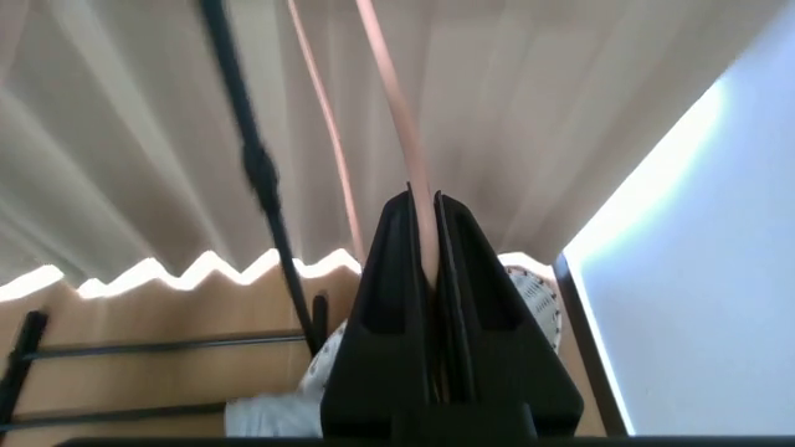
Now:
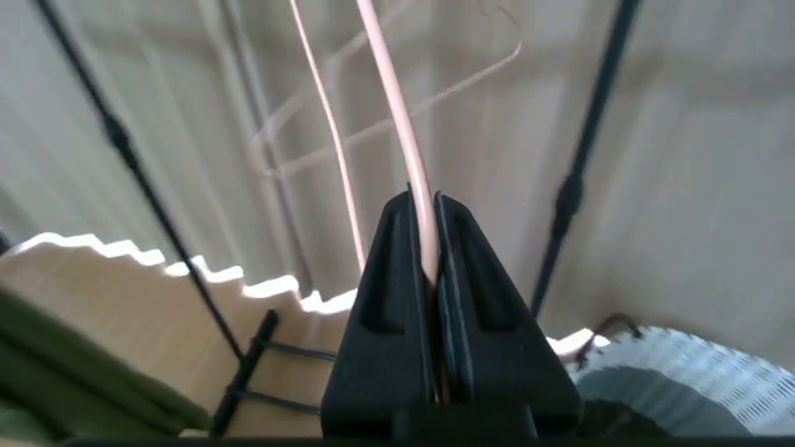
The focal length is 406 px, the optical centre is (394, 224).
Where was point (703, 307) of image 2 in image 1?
[498, 214]
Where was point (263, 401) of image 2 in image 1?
[38, 426]
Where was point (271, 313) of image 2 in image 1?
[34, 316]
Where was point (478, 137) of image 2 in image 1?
[206, 75]
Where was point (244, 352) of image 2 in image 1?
[2, 373]
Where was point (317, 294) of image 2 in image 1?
[93, 278]
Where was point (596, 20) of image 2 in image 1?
out of view
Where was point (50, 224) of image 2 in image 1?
out of view
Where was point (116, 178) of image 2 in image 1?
out of view
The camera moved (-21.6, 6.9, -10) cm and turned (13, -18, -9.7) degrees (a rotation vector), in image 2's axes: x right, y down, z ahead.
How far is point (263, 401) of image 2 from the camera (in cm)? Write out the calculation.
Same point in image 1: (38, 426)
Lens distortion: small
Without the rotation = (38, 426) rotated by (-13, 18, 9.7) degrees = (162, 447)
Parallax in x = 162 − 263 = -101 px
Pixels from centre = 162 − 394 = -232 px
Depth = (focal length × move right − pixels from centre × move ahead) / parallax = (406 × (-21.6) − (-232) × (-10)) / (-101) = (-8769.6 − 2320) / (-101) = -11089.6 / (-101) = 109.8 cm
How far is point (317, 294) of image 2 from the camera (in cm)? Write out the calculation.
Same point in image 1: (93, 278)
Lens distortion: small
Without the rotation = (93, 278) rotated by (-13, 18, 9.7) degrees = (239, 323)
Parallax in x = 239 − 317 = -78 px
Pixels from centre = 239 − 394 = -155 px
Depth = (focal length × move right − pixels from centre × move ahead) / parallax = (406 × (-21.6) − (-155) × (-10)) / (-78) = (-8769.6 − 1550) / (-78) = -10319.6 / (-78) = 132.3 cm
